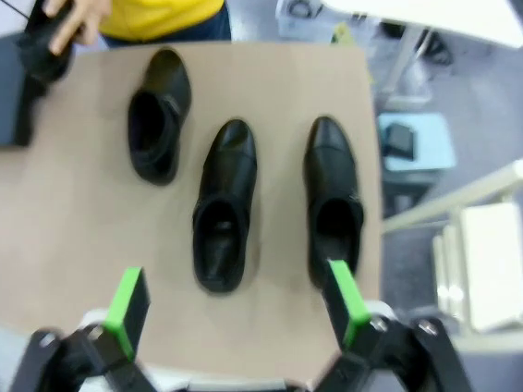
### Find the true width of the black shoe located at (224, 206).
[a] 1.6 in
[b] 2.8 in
[b] 2.8 in

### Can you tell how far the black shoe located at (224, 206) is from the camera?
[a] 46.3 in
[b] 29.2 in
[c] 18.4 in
[c] 18.4 in

